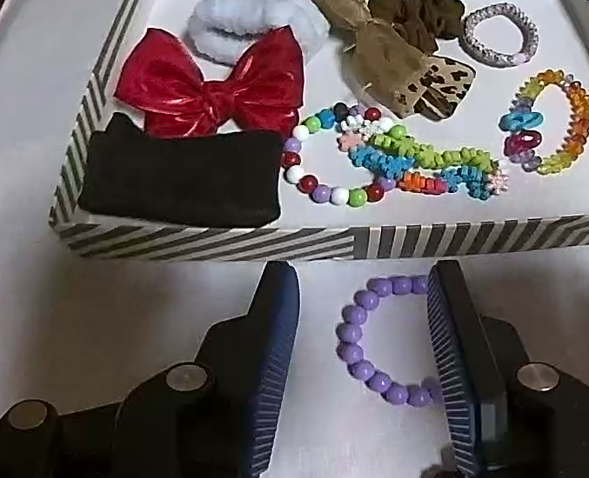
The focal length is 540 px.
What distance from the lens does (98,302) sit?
258mm

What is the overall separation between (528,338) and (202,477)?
20.0 cm

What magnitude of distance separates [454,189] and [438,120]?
49mm

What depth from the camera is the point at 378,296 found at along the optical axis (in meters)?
0.25

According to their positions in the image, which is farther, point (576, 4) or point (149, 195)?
point (576, 4)

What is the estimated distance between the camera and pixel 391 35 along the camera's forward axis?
0.916 feet

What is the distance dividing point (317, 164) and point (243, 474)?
22.5 centimetres

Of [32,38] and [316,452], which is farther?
[32,38]

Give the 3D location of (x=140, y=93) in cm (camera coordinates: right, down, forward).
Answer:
(-8.7, -7.7, 28.1)

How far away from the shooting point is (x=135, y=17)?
0.33m

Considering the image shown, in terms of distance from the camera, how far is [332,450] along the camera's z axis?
0.720ft

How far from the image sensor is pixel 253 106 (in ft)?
0.95

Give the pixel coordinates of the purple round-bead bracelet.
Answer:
(364,342)

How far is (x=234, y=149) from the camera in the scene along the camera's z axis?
254mm

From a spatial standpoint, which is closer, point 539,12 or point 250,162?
point 250,162

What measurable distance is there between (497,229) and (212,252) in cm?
13.1

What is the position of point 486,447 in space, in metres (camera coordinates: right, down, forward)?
(0.028, 0.033, 0.073)

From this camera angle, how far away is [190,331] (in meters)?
0.25
